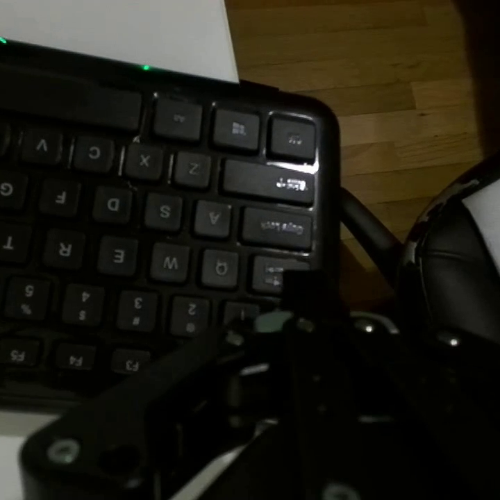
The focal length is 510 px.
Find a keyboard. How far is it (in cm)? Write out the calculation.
Pixel: (43, 207)
Endpoints: (28, 408), (56, 50)
Apparent size = sqrt((56 - 28)^2 + (408 - 50)^2) = 359 px
Physical size: about 13.6 cm
Depth = focal length * physical size / apparent size = 510 * 13.6 / 359 = 19.3 cm
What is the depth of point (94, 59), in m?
0.205
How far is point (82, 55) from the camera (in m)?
0.204
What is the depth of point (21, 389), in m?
0.172
